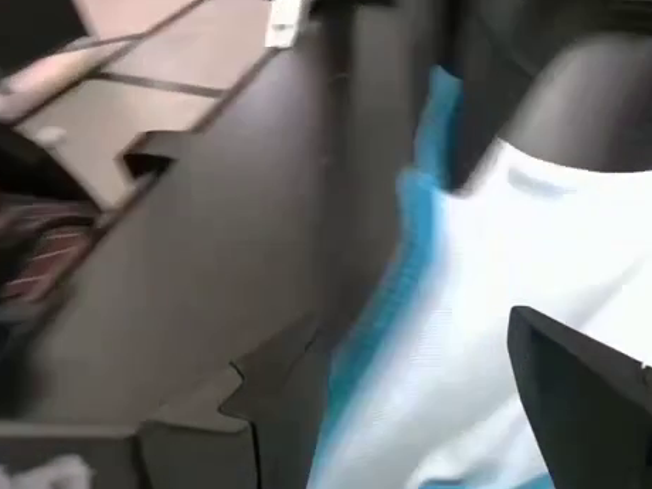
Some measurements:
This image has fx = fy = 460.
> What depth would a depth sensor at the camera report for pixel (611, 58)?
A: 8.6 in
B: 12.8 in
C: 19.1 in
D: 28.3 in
B
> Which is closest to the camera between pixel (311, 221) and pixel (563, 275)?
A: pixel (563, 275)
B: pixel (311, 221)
A
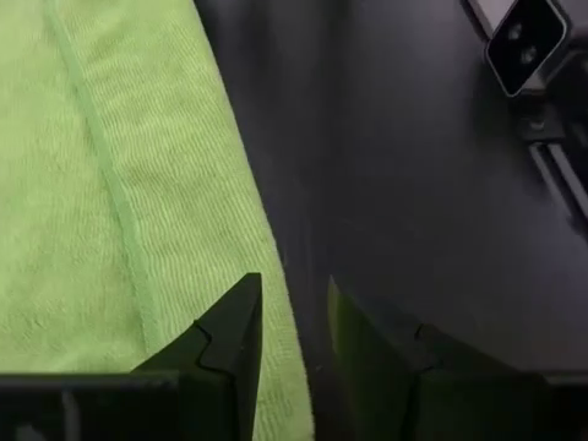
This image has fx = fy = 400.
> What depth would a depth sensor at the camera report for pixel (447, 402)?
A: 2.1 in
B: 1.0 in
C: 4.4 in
A
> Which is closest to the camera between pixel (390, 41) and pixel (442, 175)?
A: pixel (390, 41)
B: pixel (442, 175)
B
